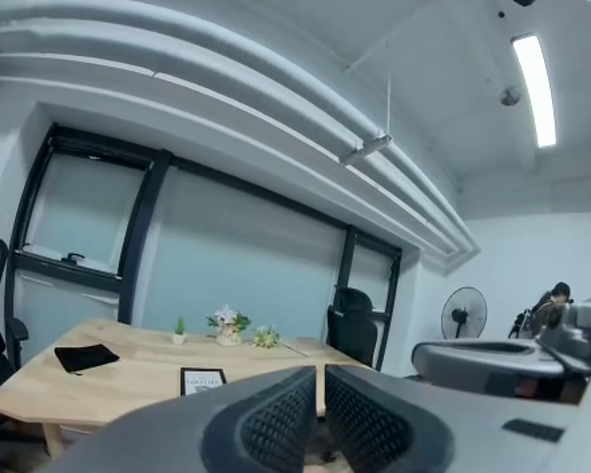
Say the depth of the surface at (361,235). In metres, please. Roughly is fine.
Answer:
2.0 m.
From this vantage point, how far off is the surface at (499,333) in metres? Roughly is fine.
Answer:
1.5 m.
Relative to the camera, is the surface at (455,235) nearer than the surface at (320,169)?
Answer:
No.
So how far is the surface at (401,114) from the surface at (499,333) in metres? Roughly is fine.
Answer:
2.9 m.
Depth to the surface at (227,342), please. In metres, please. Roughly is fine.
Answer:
0.9 m.
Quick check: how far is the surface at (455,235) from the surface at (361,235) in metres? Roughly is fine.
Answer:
1.2 m.
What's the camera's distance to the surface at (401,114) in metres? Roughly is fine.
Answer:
2.0 m.
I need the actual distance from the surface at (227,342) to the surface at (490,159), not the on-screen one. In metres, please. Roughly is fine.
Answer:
3.6 m.
